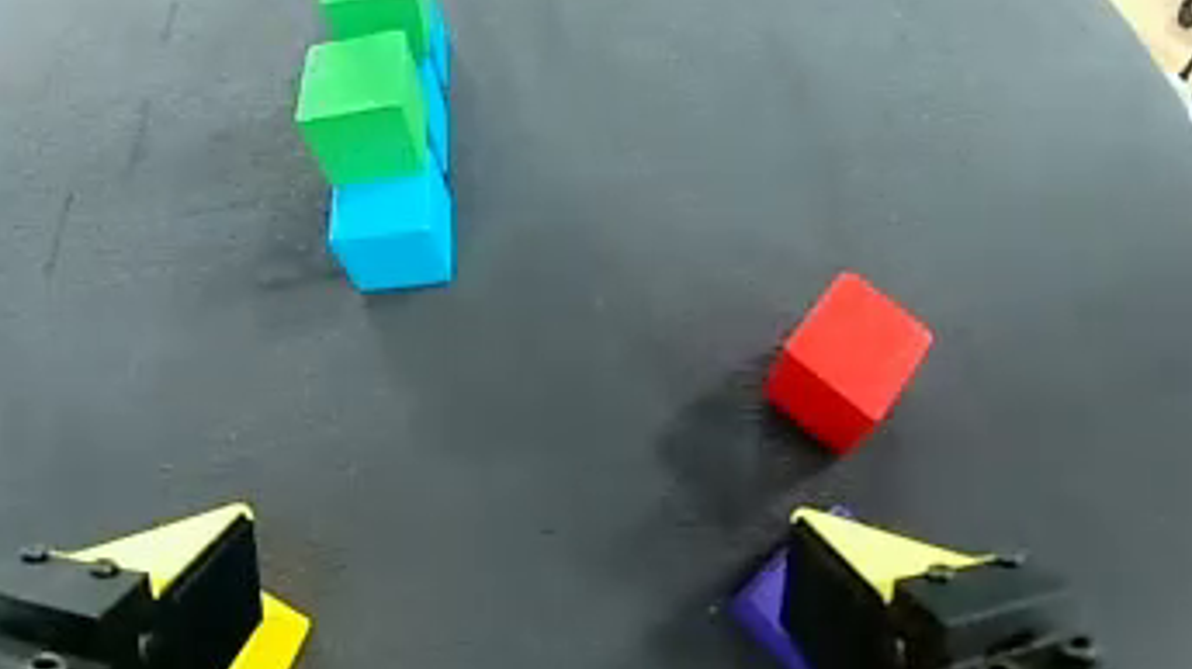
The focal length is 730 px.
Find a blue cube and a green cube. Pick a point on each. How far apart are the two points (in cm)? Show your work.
Blue cube: pixel (389, 223), depth ≈ 20.0 cm
Green cube: pixel (358, 116), depth ≈ 18.6 cm
Difference across the image ≈ 2.8 cm
Depth difference = 20.0 - 18.6 = 1.4 cm
Total distance = sqrt(difference across the image^2 + depth difference^2) = sqrt(2.8^2 + 1.4^2) = 3.1 cm
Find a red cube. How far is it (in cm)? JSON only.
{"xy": [850, 358], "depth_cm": 16.3}
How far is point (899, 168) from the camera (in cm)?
22.5
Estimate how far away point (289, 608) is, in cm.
17.2
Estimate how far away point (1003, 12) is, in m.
0.260
